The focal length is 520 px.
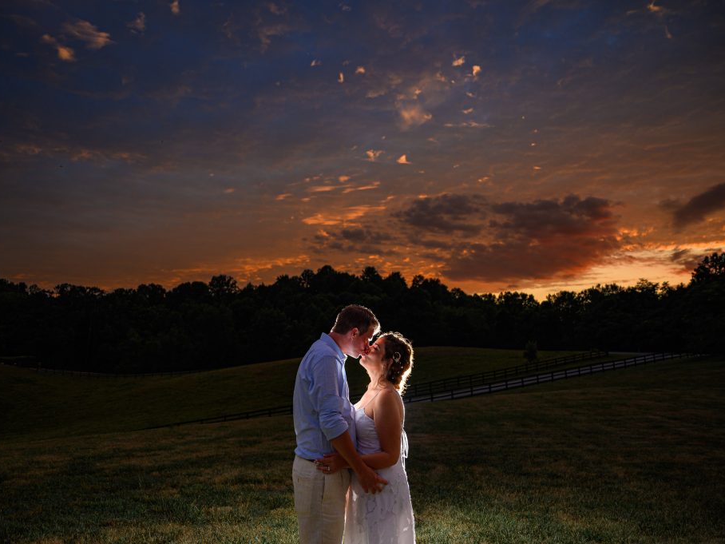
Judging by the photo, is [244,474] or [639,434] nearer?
[244,474]

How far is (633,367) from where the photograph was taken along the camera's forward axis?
5164 centimetres

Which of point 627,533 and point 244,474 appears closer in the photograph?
point 627,533

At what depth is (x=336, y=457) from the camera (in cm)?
447

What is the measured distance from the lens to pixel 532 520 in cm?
915

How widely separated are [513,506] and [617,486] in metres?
3.17

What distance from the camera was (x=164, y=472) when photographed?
1326cm

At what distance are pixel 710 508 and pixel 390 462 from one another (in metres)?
8.85

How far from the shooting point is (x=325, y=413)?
4.31 metres

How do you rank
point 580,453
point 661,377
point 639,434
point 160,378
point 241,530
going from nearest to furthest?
point 241,530, point 580,453, point 639,434, point 661,377, point 160,378

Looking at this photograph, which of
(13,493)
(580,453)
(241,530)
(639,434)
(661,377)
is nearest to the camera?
(241,530)

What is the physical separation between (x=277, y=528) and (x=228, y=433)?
50.0 feet

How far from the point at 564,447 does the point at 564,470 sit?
3.66m

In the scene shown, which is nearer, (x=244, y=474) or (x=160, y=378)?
(x=244, y=474)

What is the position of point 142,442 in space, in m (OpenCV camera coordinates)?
(-8.38, 6.50, 19.72)

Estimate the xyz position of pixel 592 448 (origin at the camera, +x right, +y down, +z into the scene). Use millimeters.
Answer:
(7191, 5533, 16548)

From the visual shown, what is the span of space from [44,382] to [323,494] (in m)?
68.3

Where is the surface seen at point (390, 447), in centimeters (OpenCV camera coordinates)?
(25, 158, 470)

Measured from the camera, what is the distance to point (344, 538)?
5.26 meters

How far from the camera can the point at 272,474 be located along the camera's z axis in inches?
500

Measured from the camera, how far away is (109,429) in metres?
38.6

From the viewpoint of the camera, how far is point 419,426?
23.3 metres

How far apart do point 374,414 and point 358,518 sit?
116 cm
